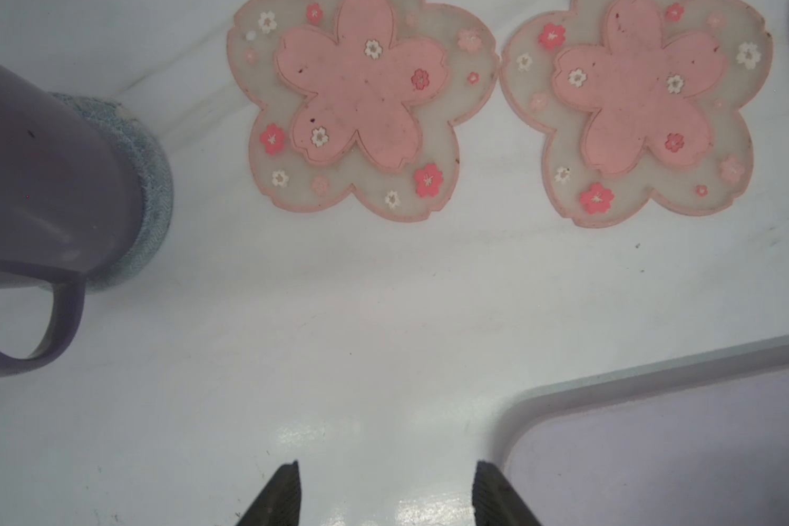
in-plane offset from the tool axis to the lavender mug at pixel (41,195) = left: 13.2 centimetres / up: 5.5 centimetres
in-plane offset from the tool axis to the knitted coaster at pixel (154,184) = left: 13.4 centimetres / up: 4.4 centimetres
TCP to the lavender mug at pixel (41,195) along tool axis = 7.2 centimetres
